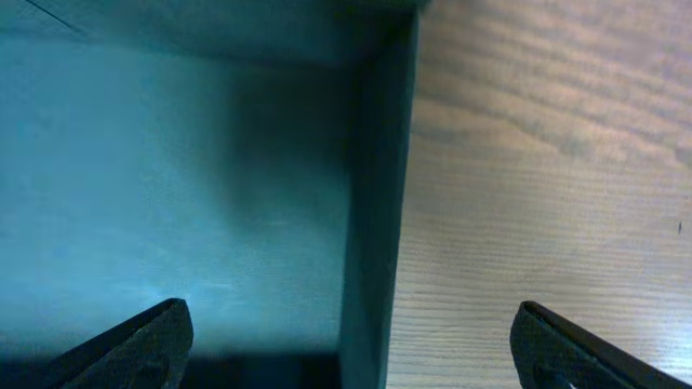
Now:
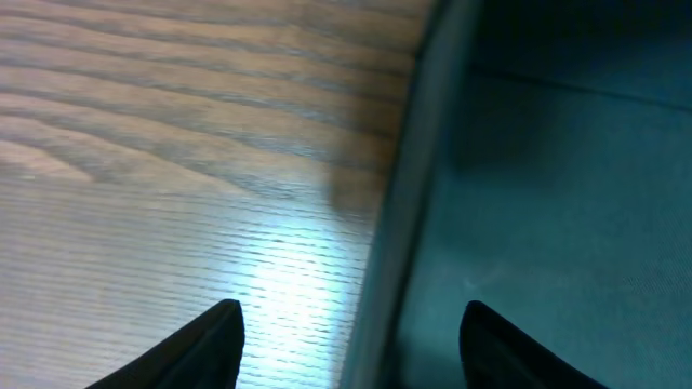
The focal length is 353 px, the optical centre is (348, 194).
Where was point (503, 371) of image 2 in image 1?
on the gripper
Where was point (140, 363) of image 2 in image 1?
on the gripper
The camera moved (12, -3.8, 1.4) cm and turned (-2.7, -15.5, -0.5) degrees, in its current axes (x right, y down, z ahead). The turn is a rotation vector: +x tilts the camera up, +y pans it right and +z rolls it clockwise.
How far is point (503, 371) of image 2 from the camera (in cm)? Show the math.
Same point in image 1: it moves with the camera, so can't triangulate
Estimated depth ~ 7.1 cm
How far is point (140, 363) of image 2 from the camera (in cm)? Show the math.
Same point in image 1: it moves with the camera, so can't triangulate
Estimated depth ~ 6.0 cm
